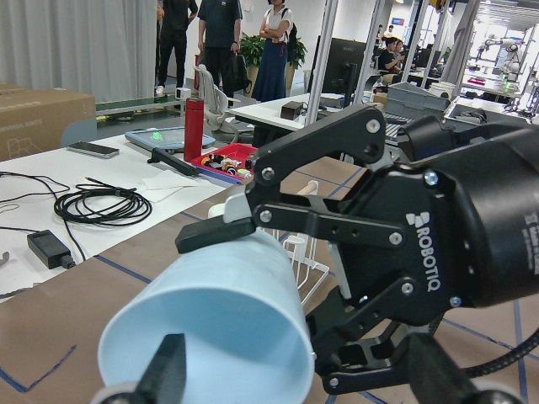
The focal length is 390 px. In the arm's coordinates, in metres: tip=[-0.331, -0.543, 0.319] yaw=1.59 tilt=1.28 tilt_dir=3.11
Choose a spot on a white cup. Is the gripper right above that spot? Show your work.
White cup: at (242, 320)
Going straight down, the gripper lands at: (301, 343)
Gap right in the image ≈ -0.024 m
Gap up in the image ≈ 0.040 m
Image right, in the arm's axes = (cos(yaw), sin(yaw)) = (cos(1.59), sin(1.59)) = (-0.019, 1.000)
Image up, in the arm's axes = (-sin(yaw), cos(yaw)) = (-1.000, -0.019)
Move = gap right * image right + gap up * image up = -0.024 * (-0.019, 1.000) + 0.040 * (-1.000, -0.019) = (-0.040, -0.025) m
New position = tip + move = (-0.331, -0.543) + (-0.040, -0.025) = (-0.371, -0.568) m
Length of the move = sqrt((-0.040)^2 + (-0.025)^2) = 0.047 m
Lined up (within 0.02 m)? 0.047 >= 0.02, so no
